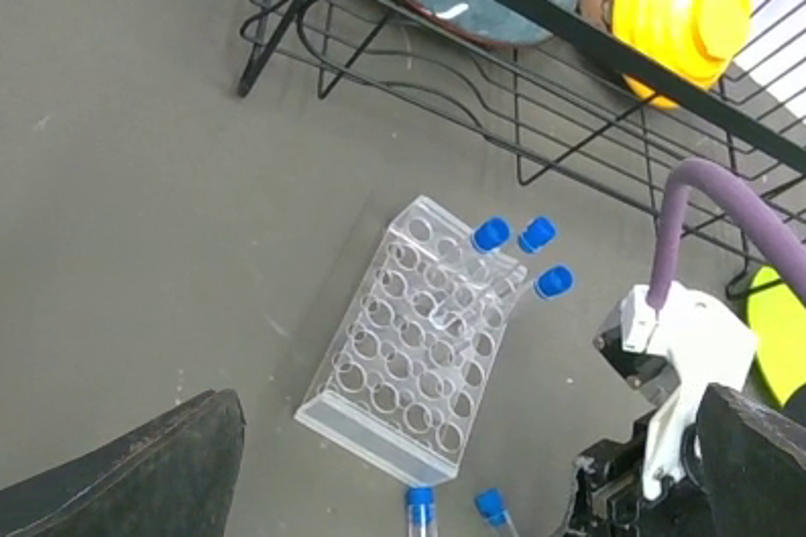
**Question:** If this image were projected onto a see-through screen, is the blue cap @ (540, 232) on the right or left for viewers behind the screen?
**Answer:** left

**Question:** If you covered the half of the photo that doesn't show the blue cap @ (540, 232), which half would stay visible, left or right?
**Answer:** right

